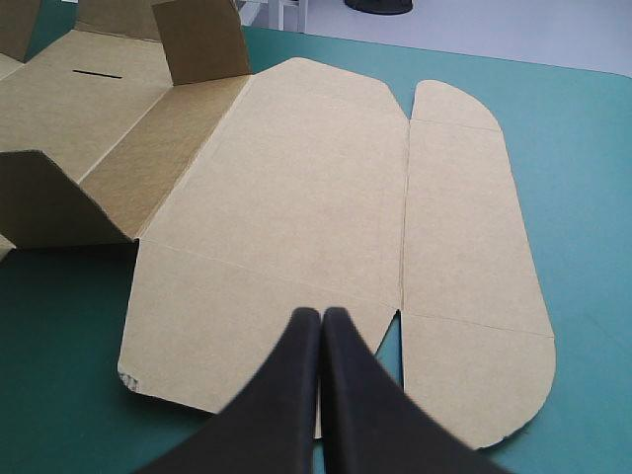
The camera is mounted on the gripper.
Is the separation between point (558, 345) and the camera under 0.7 m? True or false?
Answer:
true
Identify whichever of point (334, 273) and point (456, 157) lies farther from the camera. Tell me briefly.
Answer:
Seen from the camera, of point (334, 273) and point (456, 157) the further one is point (456, 157).
depth check: point (95, 175) vs point (194, 281), which is farther
Tell me briefly.
Answer:
Comparing point (95, 175) with point (194, 281), the object at greater depth is point (95, 175).
